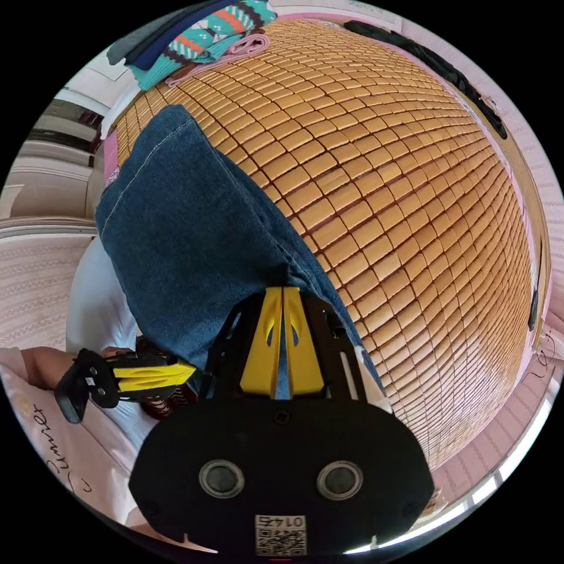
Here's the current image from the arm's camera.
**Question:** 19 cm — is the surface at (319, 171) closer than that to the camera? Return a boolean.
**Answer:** true

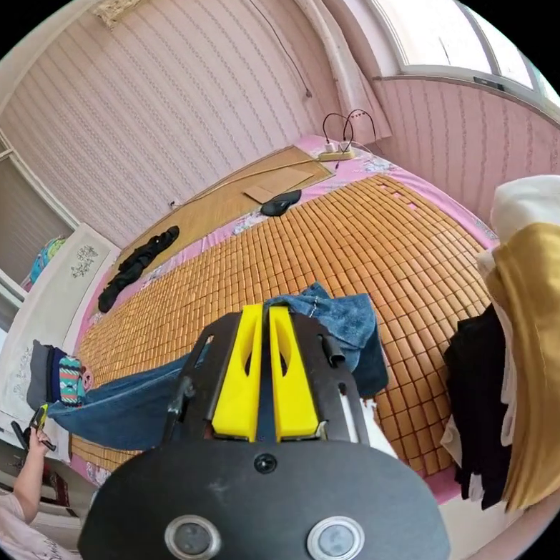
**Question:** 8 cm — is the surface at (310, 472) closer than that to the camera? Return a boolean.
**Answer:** true

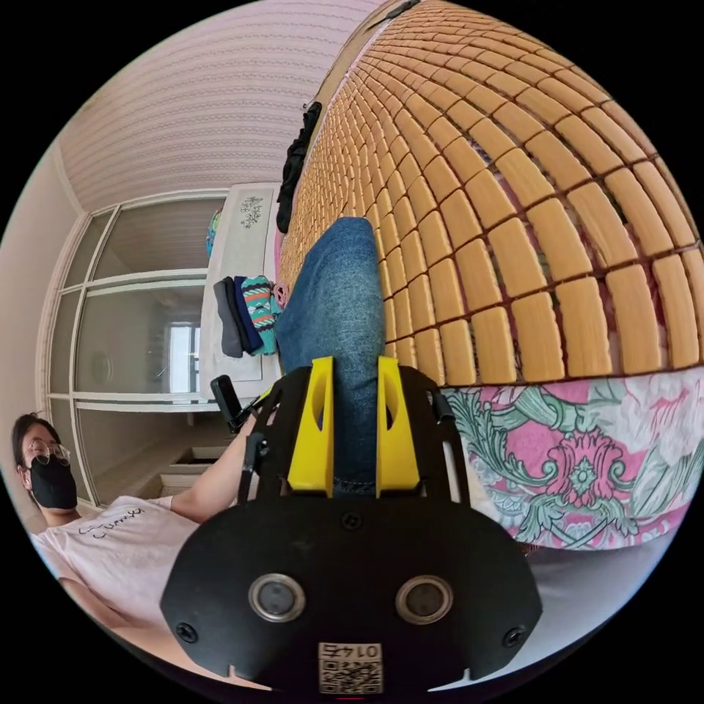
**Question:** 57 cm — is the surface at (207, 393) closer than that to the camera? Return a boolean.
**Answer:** false

